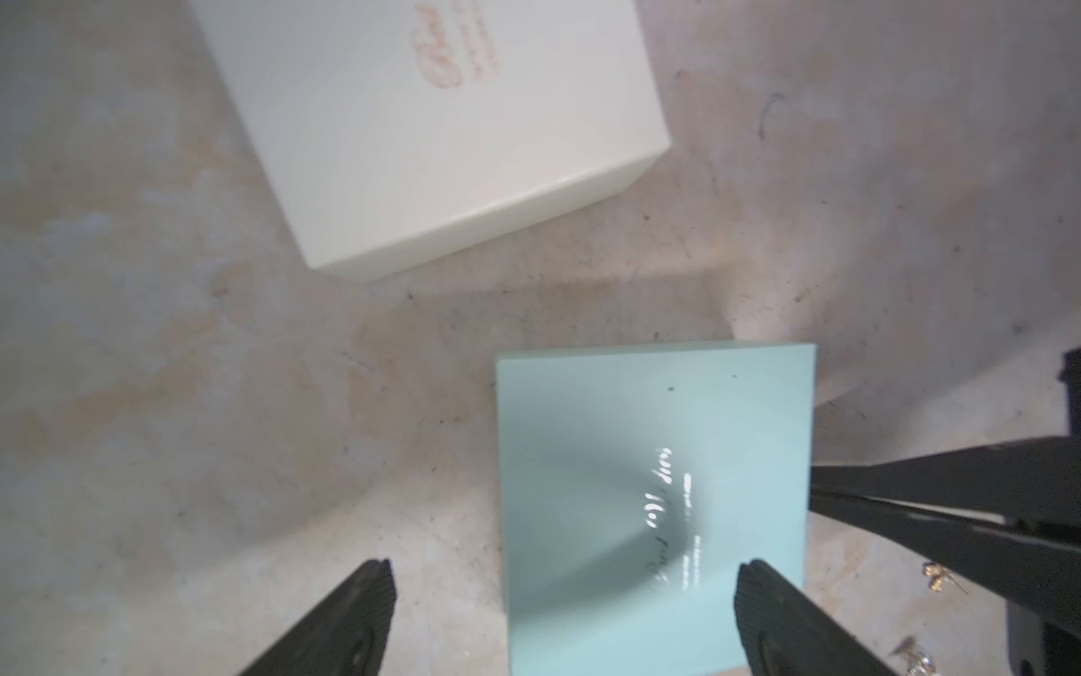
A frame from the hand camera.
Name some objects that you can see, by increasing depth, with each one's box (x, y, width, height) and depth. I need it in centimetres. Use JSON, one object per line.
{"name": "white box", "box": [191, 0, 479, 281], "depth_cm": 8.2}
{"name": "light blue box", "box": [497, 341, 318, 335], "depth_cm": 9.9}

